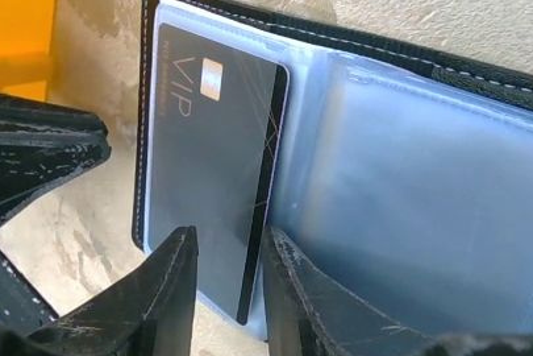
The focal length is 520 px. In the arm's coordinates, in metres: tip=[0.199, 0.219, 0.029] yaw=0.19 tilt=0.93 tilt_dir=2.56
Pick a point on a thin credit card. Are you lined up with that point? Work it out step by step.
Thin credit card: at (219, 95)
Where the gripper would land if lowered straight down: (249, 228)
Gap right in the image ≈ -0.010 m
Gap up in the image ≈ 0.040 m
Image right, in the arm's axes = (cos(yaw), sin(yaw)) = (cos(0.19), sin(0.19)) = (0.982, 0.189)
Image up, in the arm's axes = (-sin(yaw), cos(yaw)) = (-0.189, 0.982)
Move = gap right × image right + gap up × image up = -0.010 × (0.982, 0.189) + 0.040 × (-0.189, 0.982) = (-0.017, 0.037) m
New position = tip + move = (0.199, 0.219) + (-0.017, 0.037) = (0.182, 0.256) m
Distance to move = √((-0.017)² + 0.037²) = 0.041 m
Lined up (within 0.02 m)? 0.041 ≥ 0.02, so no
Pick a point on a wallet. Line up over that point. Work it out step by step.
Wallet: at (465, 193)
Where the gripper would land if lowered straight down: (249, 228)
Gap right in the image ≈ 0.061 m
Gap up in the image ≈ 0.025 m
Image right, in the arm's axes = (cos(yaw), sin(yaw)) = (cos(0.19), sin(0.19)) = (0.982, 0.189)
Image up, in the arm's axes = (-sin(yaw), cos(yaw)) = (-0.189, 0.982)
Move = gap right × image right + gap up × image up = 0.061 × (0.982, 0.189) + 0.025 × (-0.189, 0.982) = (0.055, 0.036) m
New position = tip + move = (0.199, 0.219) + (0.055, 0.036) = (0.254, 0.255) m
Distance to move = √(0.055² + 0.036²) = 0.066 m
Lined up before the move (within 0.02 m)? 0.066 ≥ 0.02, so no
